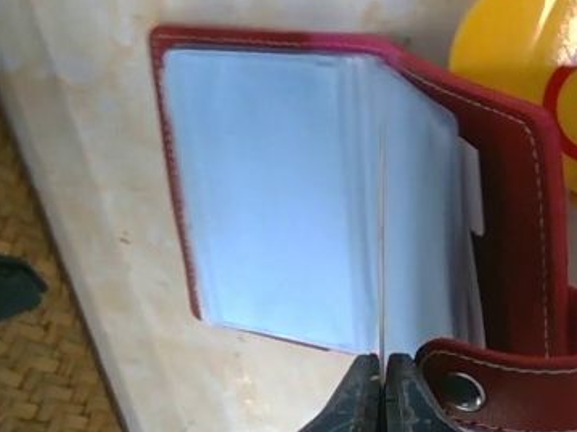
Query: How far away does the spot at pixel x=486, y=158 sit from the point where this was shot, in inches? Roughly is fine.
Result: 5in
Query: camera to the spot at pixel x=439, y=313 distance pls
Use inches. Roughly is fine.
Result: 6in
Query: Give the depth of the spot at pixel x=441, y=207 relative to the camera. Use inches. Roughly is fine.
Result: 6in
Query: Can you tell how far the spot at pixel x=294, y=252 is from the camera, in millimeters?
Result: 219mm
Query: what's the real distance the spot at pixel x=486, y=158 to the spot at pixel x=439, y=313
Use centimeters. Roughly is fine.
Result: 4cm
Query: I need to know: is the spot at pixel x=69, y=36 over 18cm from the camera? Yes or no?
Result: yes
